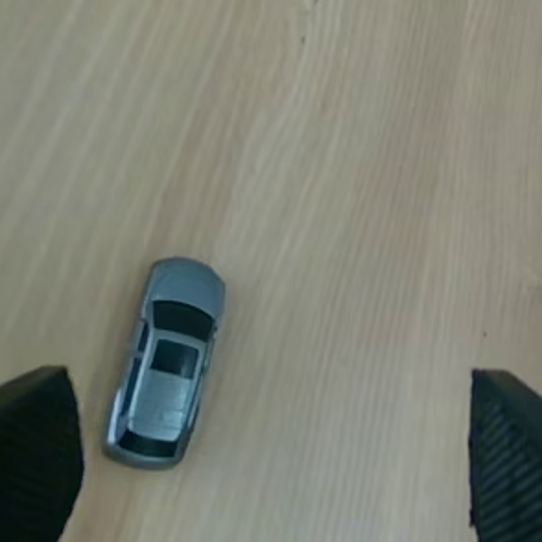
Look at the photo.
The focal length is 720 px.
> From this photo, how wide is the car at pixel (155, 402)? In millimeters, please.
24 mm.
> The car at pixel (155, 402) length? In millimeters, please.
68 mm.
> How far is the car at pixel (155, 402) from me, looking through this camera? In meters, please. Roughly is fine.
0.22 m.
